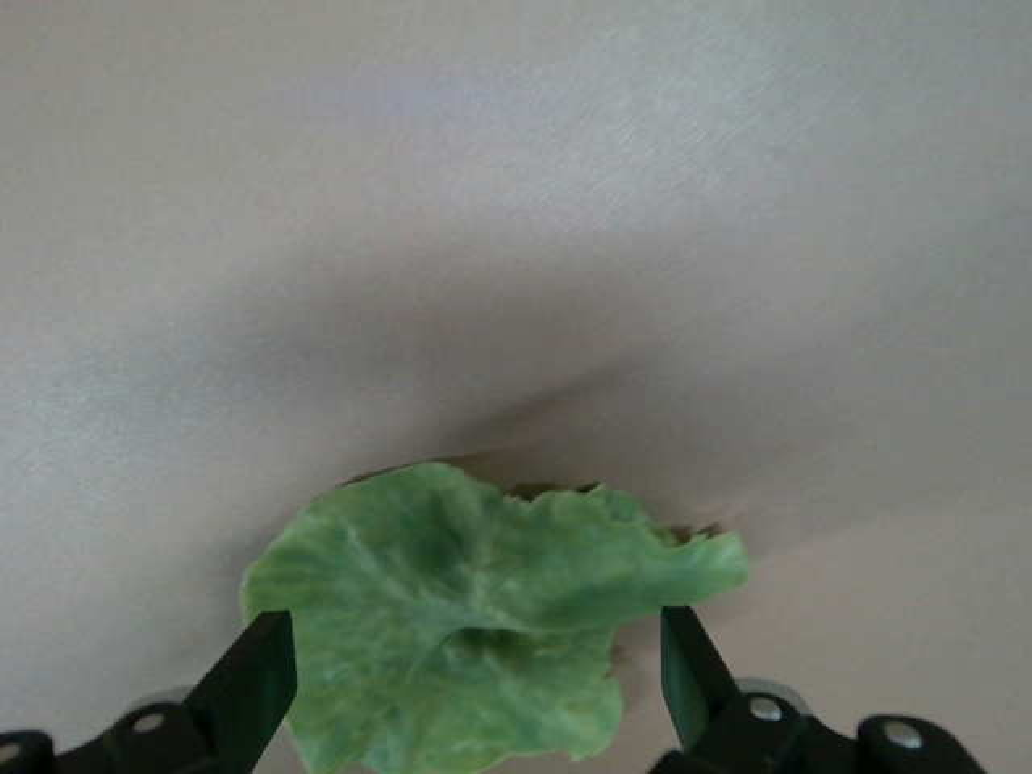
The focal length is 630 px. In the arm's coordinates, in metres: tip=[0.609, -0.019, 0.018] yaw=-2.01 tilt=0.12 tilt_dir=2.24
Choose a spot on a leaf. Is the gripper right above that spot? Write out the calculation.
Leaf: at (468, 623)
Where the gripper would land: (484, 587)
Gap right in the picture: about -0.006 m
Gap up in the picture: about -0.016 m
Picture right, in the arm's axes = (cos(yaw), sin(yaw)) = (cos(-2.01), sin(-2.01)) = (-0.425, -0.905)
Picture up, in the arm's axes = (-sin(yaw), cos(yaw)) = (0.905, -0.425)
Move = gap right * picture right + gap up * picture up = -0.006 * (-0.425, -0.905) + (-0.016) * (0.905, -0.425) = (-0.012, 0.012) m
Goal = tip + move = (0.609, -0.019) + (-0.012, 0.012) = (0.597, -0.007) m
Distance to move = sqrt((-0.012)^2 + 0.012^2) = 0.017 m
Lined up (within 0.02 m)? 0.017 < 0.02, so yes
